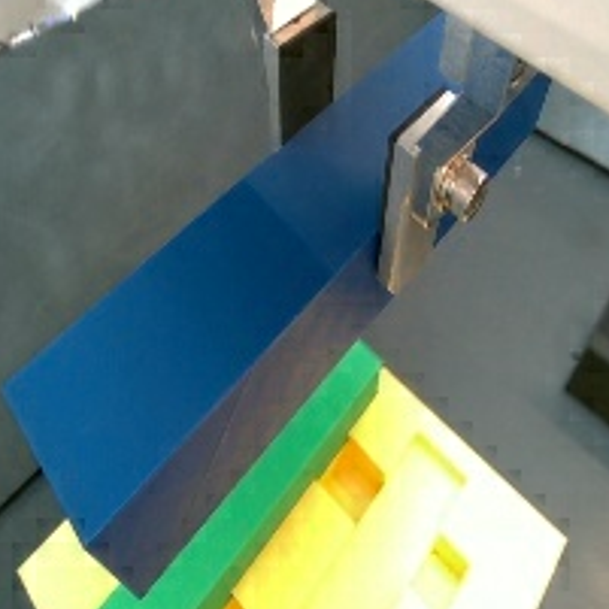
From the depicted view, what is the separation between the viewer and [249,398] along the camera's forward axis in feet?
0.412

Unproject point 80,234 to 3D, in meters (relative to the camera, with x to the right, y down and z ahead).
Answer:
(-0.177, -0.041, 0.378)

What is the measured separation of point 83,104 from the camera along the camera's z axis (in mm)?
380

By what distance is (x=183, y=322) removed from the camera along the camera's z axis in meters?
0.124

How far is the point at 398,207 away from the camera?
4.89 inches

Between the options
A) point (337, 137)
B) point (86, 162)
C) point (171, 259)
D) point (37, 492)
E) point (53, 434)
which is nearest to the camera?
point (53, 434)

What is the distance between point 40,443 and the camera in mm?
108

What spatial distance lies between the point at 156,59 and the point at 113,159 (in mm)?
77

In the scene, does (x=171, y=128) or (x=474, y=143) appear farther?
(x=171, y=128)

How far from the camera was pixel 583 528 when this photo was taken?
33.2 cm

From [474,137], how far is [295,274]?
0.053m

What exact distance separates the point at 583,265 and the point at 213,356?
447mm

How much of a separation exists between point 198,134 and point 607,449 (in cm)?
39.3

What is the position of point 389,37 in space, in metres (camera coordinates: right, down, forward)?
(0.101, -0.239, 0.561)

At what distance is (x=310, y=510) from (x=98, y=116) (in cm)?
28.6

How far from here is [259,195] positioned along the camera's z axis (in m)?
0.145

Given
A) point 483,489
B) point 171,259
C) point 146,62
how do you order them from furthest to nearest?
point 146,62, point 483,489, point 171,259

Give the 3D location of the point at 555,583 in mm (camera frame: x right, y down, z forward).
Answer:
(171, 142, 315)

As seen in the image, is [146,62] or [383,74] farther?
[146,62]

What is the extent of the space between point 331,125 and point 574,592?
0.298 m

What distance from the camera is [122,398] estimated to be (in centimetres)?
11.3

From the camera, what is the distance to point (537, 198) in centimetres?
50.0

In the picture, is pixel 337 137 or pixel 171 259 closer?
pixel 171 259
